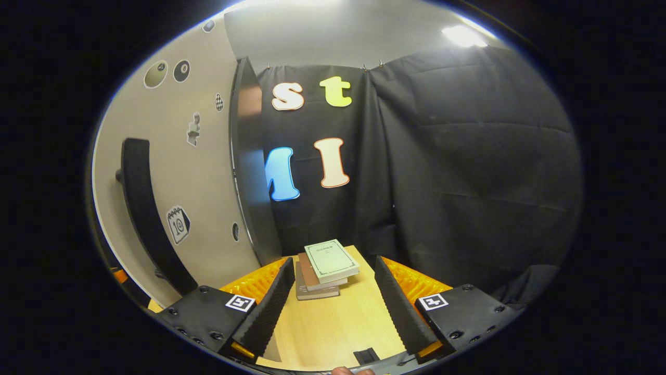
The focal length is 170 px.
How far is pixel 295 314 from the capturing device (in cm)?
40.4

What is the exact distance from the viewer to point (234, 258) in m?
0.262

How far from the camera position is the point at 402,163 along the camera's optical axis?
73.9cm

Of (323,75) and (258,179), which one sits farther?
(323,75)

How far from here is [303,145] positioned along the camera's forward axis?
789 millimetres

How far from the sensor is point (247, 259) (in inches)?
12.64

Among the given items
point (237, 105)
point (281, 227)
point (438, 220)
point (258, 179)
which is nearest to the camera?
point (237, 105)

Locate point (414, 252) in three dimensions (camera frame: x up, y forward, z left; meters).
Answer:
(-0.343, 0.698, -0.400)

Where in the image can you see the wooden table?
(338, 327)

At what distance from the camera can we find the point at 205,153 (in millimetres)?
210

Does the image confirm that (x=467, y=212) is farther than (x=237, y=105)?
Yes

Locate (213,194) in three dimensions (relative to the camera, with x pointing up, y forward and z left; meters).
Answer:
(-0.005, 0.232, 0.208)

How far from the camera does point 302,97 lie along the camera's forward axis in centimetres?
76.5

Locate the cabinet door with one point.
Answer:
(171, 172)

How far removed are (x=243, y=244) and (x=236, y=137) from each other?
0.899 ft

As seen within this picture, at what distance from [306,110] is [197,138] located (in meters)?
0.720

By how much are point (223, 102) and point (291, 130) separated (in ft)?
1.738

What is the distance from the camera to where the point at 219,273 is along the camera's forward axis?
0.191 metres

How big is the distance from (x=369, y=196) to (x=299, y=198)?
1.199 feet
